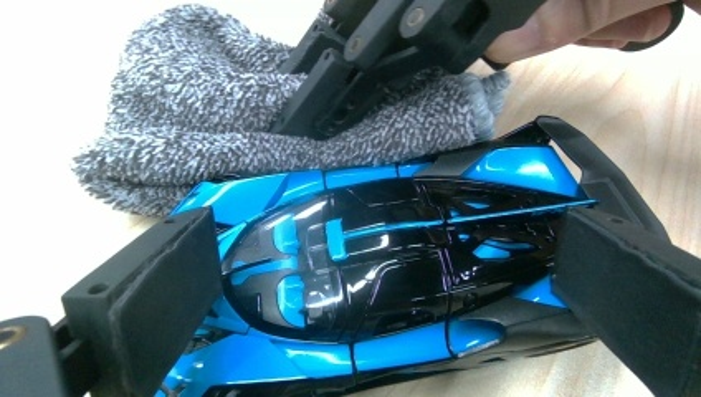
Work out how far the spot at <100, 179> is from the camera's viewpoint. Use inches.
~4.5 inches
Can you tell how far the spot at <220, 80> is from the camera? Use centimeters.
~11.9 centimeters
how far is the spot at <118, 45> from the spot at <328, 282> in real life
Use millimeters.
~185 millimeters
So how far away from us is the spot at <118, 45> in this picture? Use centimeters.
~18.9 centimeters
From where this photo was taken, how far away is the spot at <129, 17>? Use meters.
~0.203 meters
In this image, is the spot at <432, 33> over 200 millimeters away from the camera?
no
